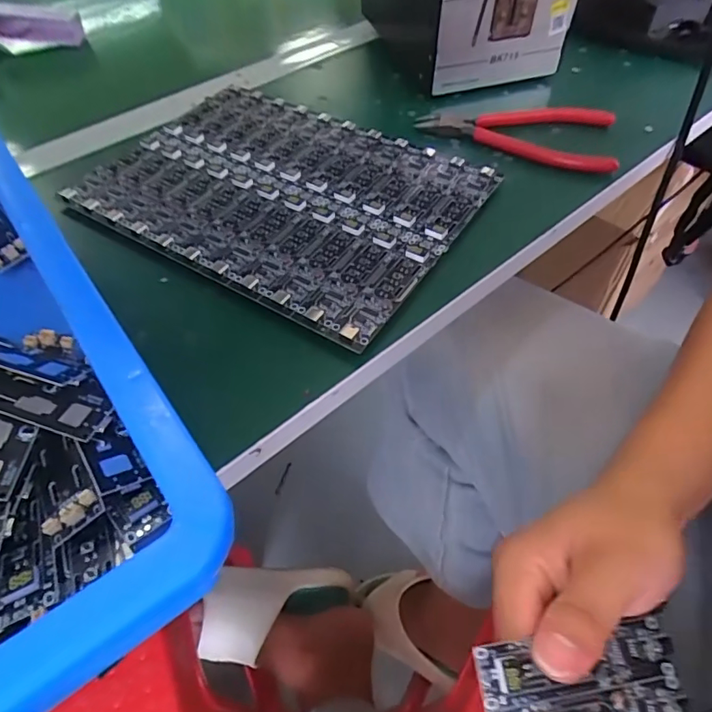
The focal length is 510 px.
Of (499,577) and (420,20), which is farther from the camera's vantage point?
(420,20)

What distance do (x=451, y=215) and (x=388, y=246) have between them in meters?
0.052

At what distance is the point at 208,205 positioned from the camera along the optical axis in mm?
348

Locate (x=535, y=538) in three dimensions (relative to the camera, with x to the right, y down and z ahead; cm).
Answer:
(9.1, 9.3, 26.1)

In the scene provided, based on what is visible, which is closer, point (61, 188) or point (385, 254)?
point (385, 254)

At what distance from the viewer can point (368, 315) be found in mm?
286

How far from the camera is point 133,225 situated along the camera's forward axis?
33.7cm

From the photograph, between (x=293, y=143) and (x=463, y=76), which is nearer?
(x=293, y=143)

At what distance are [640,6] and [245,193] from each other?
1.416ft

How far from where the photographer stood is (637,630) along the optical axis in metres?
0.236

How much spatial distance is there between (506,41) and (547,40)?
0.042 m

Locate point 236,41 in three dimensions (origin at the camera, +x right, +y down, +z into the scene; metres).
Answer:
(-0.242, -0.636, 1.040)

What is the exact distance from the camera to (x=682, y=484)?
0.276 metres

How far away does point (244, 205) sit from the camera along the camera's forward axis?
1.145ft

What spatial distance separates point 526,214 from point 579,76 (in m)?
0.223

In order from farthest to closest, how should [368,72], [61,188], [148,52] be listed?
[148,52], [368,72], [61,188]

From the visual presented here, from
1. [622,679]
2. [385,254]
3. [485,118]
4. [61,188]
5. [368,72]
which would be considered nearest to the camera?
[622,679]

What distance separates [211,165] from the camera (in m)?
0.378

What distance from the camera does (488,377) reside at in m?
0.406

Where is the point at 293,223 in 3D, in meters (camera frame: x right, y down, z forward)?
(-0.041, -0.087, 0.336)

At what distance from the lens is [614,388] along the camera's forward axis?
0.403 m

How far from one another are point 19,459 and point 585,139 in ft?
1.441

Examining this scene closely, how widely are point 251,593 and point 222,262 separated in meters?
0.498
